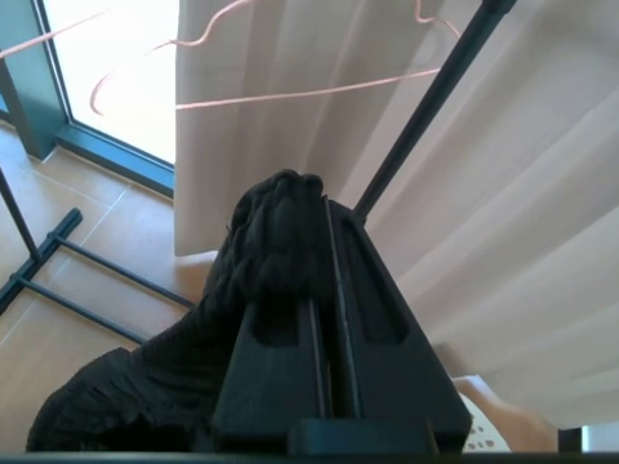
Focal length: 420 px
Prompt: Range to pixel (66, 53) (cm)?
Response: The distance from the camera to pixel (66, 53) is 118 cm.

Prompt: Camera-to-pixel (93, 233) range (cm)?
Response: Pixel (93, 233) is at a depth of 127 cm.

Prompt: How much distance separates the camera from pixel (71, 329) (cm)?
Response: The distance between the lens and pixel (71, 329) is 111 cm.

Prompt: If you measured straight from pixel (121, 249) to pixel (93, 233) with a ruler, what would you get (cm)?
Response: Measured point to point, pixel (121, 249) and pixel (93, 233) are 10 cm apart.

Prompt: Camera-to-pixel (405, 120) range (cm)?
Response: Pixel (405, 120) has a depth from the camera of 67 cm.

